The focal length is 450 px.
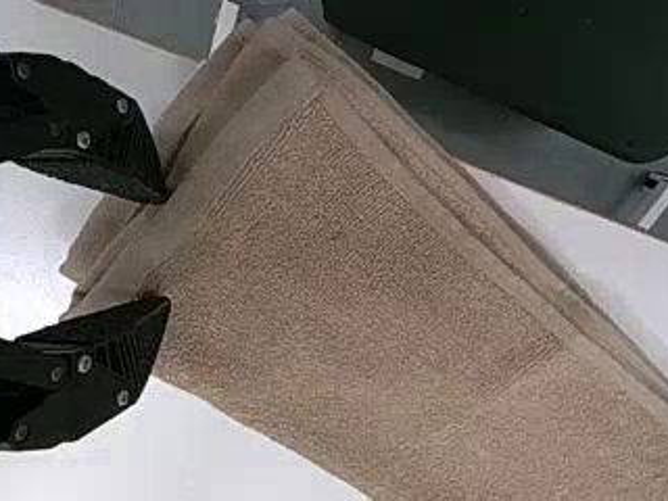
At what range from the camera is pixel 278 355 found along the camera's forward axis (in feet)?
0.785

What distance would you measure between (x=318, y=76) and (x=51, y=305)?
193 millimetres

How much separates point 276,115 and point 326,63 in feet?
0.103

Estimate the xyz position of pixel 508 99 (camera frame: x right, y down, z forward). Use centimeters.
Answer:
(24.8, -21.6, 64.6)

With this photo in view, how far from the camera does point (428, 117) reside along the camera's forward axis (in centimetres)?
98.8

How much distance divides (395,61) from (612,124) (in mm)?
441

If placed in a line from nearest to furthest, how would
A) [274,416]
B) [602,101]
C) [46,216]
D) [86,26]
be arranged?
[86,26]
[46,216]
[274,416]
[602,101]

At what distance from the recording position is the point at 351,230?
8.42 inches

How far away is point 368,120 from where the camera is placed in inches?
7.70

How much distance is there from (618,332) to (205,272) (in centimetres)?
22.5

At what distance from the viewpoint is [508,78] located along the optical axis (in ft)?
2.083

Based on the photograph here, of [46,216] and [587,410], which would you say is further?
[587,410]

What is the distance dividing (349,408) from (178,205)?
0.150 m

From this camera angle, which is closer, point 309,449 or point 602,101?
point 309,449

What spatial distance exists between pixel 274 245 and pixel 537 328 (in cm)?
14.8

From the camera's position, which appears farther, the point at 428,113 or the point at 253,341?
the point at 428,113

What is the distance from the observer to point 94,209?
215mm

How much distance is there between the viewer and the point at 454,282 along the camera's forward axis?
23.1 cm

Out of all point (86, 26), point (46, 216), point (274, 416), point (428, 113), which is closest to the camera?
point (86, 26)

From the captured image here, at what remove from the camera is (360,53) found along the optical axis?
0.928 meters

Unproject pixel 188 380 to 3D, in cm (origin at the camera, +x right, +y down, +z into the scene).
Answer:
(-7.7, 6.9, 23.7)

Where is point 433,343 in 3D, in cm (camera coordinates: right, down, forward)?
(5.4, 5.0, 24.7)

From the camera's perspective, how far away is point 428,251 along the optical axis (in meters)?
0.222
